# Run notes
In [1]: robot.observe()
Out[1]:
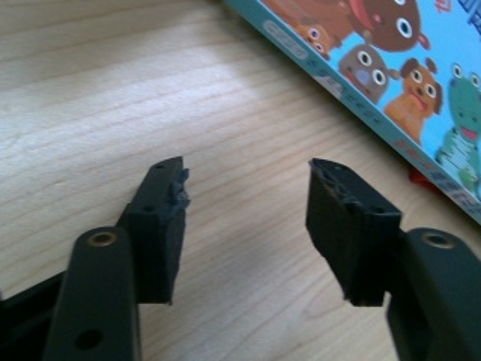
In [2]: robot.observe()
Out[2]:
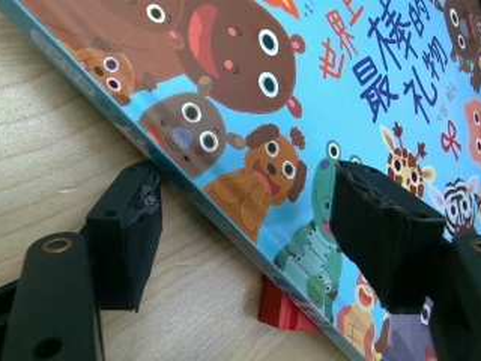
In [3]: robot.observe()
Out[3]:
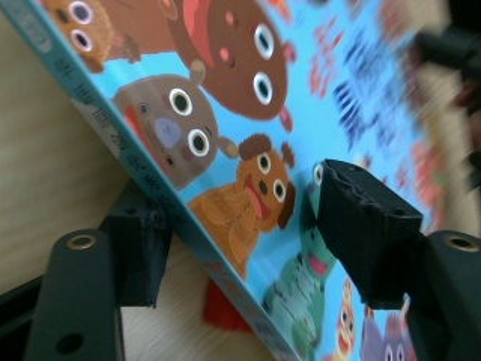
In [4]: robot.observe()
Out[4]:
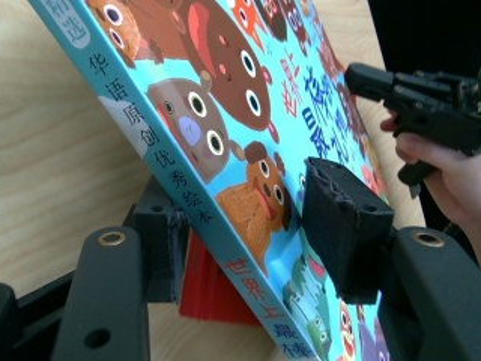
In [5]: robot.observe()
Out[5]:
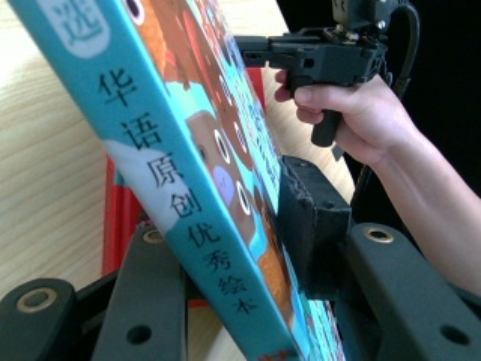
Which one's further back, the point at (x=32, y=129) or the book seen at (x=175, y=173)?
point at (x=32, y=129)
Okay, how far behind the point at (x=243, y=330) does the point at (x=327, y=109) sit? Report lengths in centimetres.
24.8
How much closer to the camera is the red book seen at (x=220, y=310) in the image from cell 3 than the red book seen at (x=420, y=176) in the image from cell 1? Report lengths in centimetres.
3.0
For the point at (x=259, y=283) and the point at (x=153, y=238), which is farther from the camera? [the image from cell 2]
point at (x=259, y=283)
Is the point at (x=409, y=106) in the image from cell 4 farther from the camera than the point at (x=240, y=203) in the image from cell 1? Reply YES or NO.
YES.
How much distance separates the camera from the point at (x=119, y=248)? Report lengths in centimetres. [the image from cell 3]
7.0
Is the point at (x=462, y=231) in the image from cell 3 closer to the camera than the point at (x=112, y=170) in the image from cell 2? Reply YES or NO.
NO.
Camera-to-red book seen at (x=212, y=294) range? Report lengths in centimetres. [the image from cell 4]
15.6
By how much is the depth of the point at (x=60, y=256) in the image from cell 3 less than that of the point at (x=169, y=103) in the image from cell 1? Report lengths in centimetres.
5.0
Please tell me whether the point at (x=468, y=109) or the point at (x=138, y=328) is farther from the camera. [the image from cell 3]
point at (x=468, y=109)
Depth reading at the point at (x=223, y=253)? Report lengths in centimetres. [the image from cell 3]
8.1
